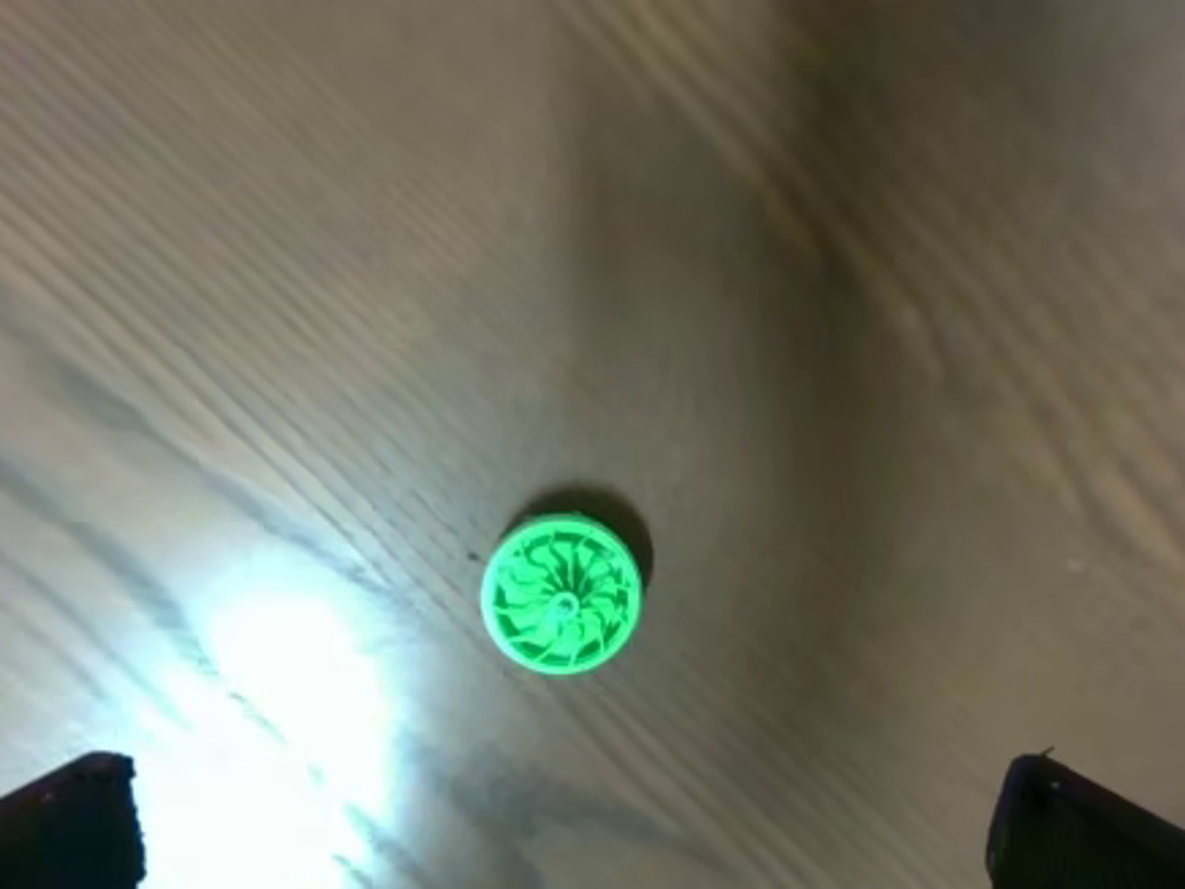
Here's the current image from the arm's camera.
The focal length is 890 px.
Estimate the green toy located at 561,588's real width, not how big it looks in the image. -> about 5 centimetres
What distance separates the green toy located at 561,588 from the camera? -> about 28 centimetres
